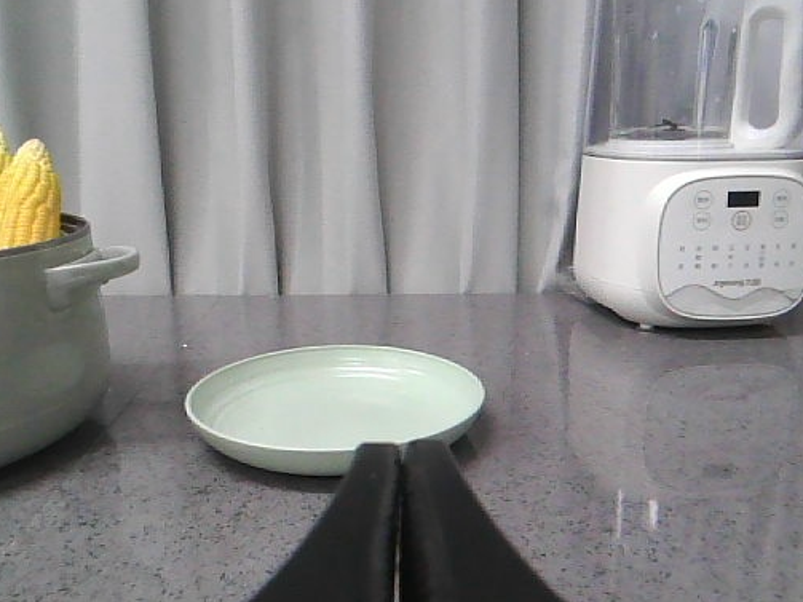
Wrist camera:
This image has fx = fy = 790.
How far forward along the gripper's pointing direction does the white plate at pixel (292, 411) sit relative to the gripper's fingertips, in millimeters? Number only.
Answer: 384
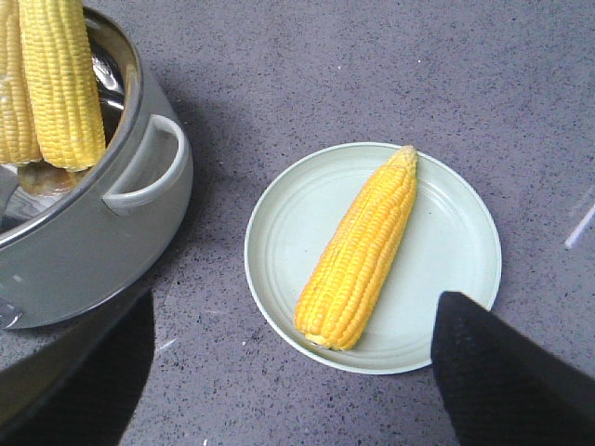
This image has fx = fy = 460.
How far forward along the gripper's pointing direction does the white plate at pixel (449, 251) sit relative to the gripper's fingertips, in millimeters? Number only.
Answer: 231
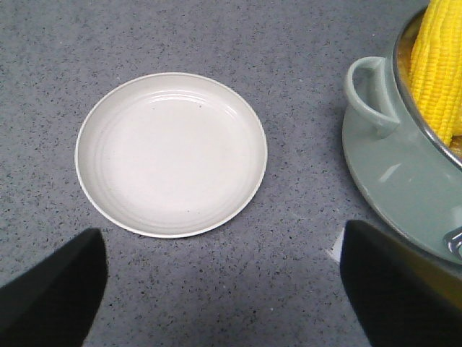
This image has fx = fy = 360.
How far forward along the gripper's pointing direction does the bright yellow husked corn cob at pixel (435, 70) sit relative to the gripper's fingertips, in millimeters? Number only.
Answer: 208
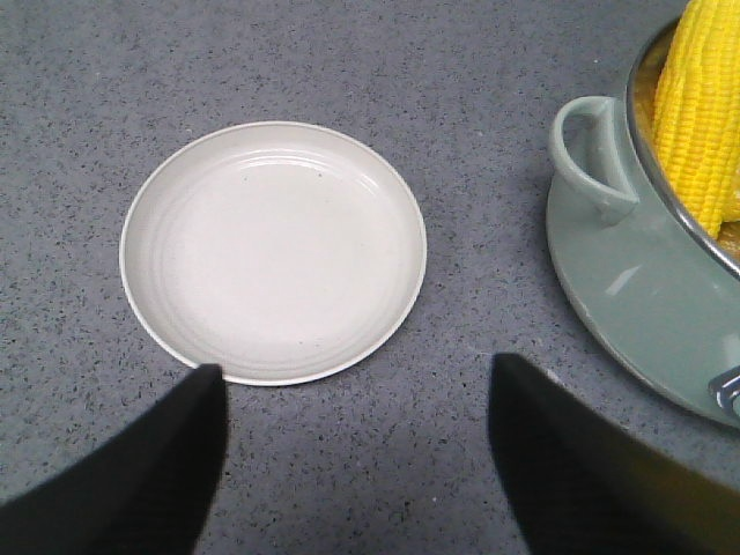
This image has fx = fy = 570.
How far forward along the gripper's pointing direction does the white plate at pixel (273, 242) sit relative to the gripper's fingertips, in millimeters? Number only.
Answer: 270
